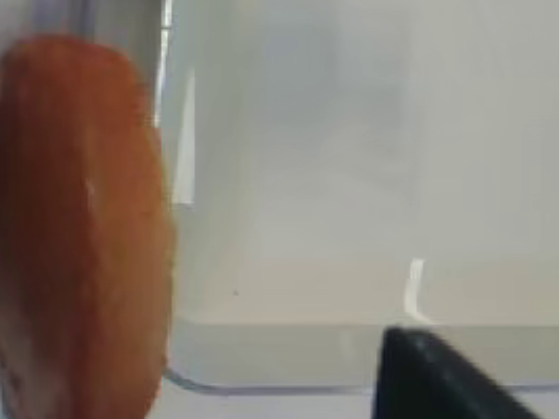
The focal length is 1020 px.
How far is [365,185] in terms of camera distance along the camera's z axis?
30.9cm

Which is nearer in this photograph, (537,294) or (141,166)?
(141,166)

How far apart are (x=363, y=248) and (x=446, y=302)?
0.035 m

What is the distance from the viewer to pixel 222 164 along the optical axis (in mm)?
293

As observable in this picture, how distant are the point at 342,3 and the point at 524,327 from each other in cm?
12.4

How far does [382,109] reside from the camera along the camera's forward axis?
0.993ft

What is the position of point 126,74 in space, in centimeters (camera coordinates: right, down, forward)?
(-3.1, -2.7, 20.4)

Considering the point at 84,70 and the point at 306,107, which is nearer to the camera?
the point at 84,70

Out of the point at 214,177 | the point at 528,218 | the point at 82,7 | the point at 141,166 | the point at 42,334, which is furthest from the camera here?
the point at 528,218

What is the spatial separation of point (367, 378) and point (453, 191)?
61 mm

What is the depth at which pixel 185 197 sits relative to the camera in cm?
29.3

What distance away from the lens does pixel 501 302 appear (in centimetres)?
33.8

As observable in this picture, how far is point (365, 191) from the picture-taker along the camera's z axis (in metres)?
0.310

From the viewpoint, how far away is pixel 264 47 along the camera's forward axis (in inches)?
11.23

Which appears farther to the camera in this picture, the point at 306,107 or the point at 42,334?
the point at 306,107

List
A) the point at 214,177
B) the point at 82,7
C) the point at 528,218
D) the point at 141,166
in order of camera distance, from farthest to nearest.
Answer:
the point at 528,218
the point at 214,177
the point at 82,7
the point at 141,166

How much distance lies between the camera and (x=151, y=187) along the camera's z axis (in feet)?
0.630

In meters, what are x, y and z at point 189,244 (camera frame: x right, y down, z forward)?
(-0.026, 0.010, 0.298)

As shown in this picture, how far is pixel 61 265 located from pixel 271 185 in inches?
4.32

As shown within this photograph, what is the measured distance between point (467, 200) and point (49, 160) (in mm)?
157

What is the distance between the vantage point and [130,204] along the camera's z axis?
189mm

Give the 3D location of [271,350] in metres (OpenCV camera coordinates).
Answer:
(-0.003, 0.041, 0.305)

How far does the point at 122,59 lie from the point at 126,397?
0.068 m
